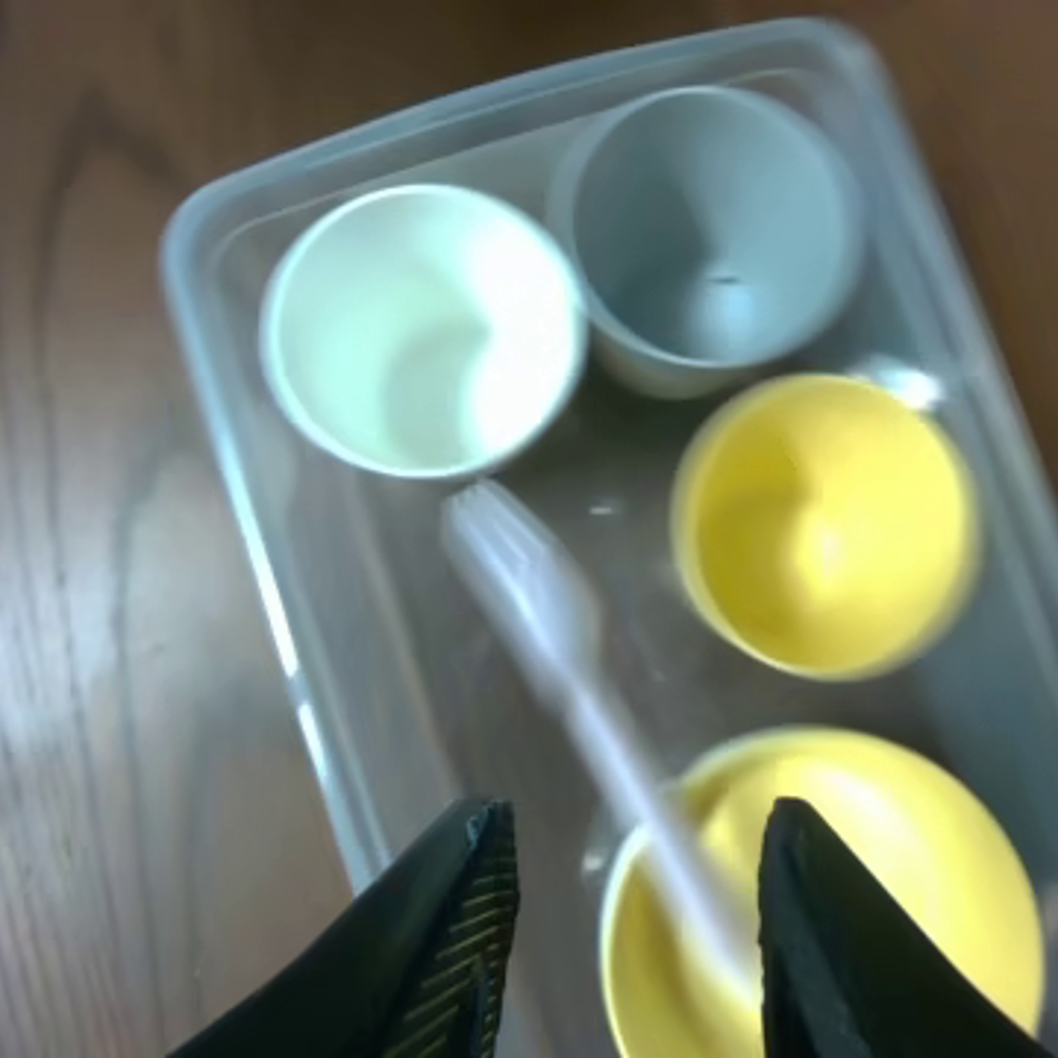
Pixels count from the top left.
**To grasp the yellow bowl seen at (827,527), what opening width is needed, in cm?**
about 7.8 cm

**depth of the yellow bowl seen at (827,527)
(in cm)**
about 26.7 cm

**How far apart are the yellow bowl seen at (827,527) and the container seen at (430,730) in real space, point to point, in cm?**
about 14.7 cm

